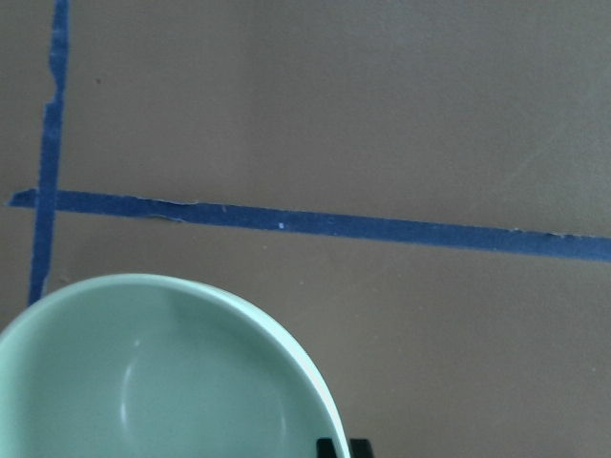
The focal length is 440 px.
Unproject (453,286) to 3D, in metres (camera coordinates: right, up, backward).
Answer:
(0.063, -0.026, -0.190)

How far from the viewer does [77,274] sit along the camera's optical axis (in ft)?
0.68

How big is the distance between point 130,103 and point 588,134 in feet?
0.67

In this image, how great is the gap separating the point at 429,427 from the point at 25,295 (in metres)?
0.20

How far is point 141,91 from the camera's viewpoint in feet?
0.67

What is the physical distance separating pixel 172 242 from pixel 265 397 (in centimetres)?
8.0

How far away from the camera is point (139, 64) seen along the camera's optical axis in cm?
20.5

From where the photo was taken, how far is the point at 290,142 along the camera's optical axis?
0.20 m

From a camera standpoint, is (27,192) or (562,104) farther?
(27,192)

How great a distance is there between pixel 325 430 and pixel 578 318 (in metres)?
0.12

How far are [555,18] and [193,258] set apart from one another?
18.9 centimetres

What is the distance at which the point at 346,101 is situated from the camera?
0.642ft

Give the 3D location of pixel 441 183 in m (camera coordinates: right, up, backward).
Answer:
(0.058, 0.019, -0.191)

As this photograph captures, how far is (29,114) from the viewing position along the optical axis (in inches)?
8.26

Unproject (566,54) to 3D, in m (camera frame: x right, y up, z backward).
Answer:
(0.110, 0.073, -0.187)

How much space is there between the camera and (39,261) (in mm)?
208

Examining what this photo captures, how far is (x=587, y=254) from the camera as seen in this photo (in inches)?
7.30

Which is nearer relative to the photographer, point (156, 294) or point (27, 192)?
point (156, 294)

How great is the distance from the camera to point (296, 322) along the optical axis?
0.20 metres

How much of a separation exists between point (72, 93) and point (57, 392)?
0.13m

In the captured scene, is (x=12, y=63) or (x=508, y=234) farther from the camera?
(x=12, y=63)
